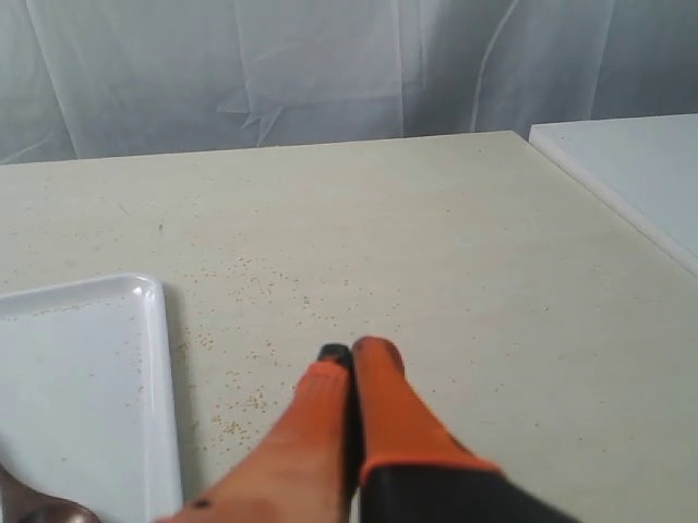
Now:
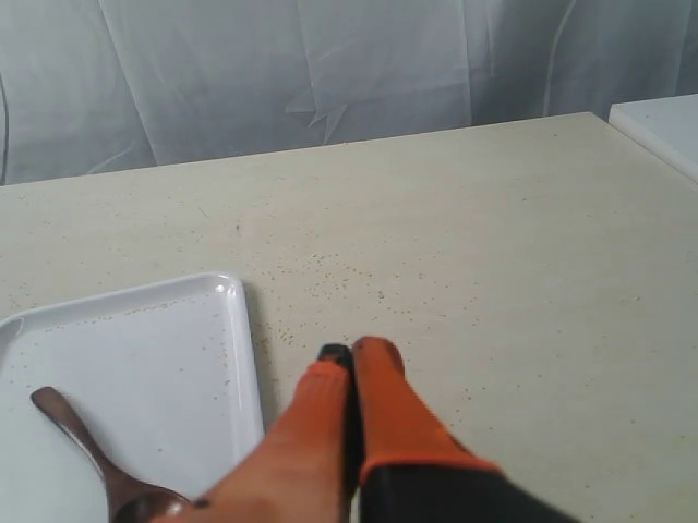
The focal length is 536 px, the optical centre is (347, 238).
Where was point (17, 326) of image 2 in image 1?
out of view
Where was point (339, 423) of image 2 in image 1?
on the gripper
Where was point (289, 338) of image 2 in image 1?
[210, 343]
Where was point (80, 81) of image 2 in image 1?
out of view
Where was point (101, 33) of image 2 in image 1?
[22, 16]
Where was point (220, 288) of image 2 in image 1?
[138, 290]
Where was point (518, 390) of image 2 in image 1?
[434, 396]
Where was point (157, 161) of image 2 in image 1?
[77, 154]
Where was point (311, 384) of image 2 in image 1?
on the gripper
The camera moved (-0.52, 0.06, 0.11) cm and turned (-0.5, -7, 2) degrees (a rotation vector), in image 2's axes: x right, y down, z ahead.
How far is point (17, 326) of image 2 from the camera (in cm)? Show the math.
Match in image 1: out of view, so can't triangulate
Depth by eye ≈ 42.2 cm
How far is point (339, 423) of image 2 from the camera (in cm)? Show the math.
Match in image 1: it moves with the camera, so can't triangulate
Depth by eye ≈ 8.4 cm
